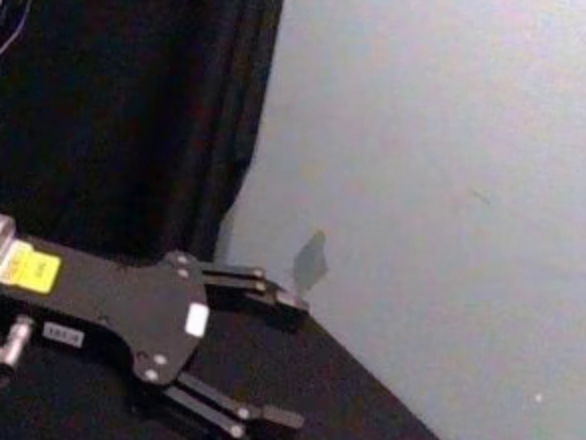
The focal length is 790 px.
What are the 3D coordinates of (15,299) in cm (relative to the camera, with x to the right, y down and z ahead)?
(-11.9, 3.4, 32.7)

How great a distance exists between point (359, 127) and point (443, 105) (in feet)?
0.403

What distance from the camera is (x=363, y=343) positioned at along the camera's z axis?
28.64 inches

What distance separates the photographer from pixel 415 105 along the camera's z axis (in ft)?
2.315

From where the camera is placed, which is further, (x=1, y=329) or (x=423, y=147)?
(x=423, y=147)

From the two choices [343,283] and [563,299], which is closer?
[563,299]

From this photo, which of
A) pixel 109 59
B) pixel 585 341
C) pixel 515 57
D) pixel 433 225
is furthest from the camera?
pixel 109 59

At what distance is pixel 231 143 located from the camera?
3.198 feet

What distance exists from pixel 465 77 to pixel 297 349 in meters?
0.275

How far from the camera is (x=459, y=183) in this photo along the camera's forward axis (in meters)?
0.642

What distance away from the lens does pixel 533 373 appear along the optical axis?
550 millimetres

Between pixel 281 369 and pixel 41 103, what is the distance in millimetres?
462

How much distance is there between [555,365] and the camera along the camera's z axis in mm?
534

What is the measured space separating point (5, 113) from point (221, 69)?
25.8 centimetres

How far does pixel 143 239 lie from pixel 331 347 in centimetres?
36.6

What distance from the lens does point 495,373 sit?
0.580 metres

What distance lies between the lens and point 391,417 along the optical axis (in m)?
0.623

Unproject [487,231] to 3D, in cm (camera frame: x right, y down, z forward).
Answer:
(14.5, 0.9, 60.8)

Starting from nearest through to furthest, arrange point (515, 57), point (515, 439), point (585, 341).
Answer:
point (585, 341) → point (515, 439) → point (515, 57)

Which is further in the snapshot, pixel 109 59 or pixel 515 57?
pixel 109 59

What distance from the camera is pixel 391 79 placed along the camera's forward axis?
2.431ft

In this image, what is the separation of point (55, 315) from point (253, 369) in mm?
335

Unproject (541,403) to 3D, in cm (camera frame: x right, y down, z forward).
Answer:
(16.7, 12.4, 53.9)
